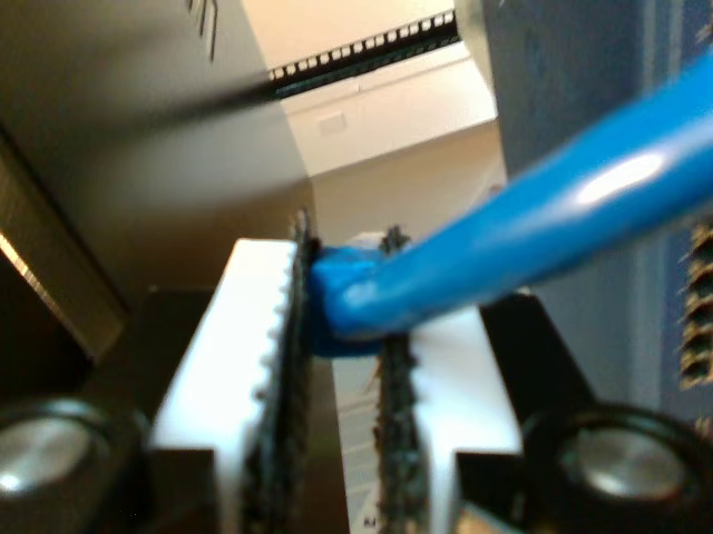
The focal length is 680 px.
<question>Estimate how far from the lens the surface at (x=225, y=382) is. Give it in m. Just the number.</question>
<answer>0.077</answer>
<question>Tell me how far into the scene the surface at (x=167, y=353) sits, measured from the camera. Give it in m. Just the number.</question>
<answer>0.083</answer>
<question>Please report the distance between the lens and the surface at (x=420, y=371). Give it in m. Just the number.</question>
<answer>0.080</answer>
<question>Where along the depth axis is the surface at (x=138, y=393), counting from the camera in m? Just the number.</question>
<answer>0.076</answer>
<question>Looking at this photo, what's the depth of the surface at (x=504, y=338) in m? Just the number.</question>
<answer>0.087</answer>
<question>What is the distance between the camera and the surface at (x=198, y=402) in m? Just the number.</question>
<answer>0.074</answer>
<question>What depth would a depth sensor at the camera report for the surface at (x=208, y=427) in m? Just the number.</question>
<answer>0.070</answer>
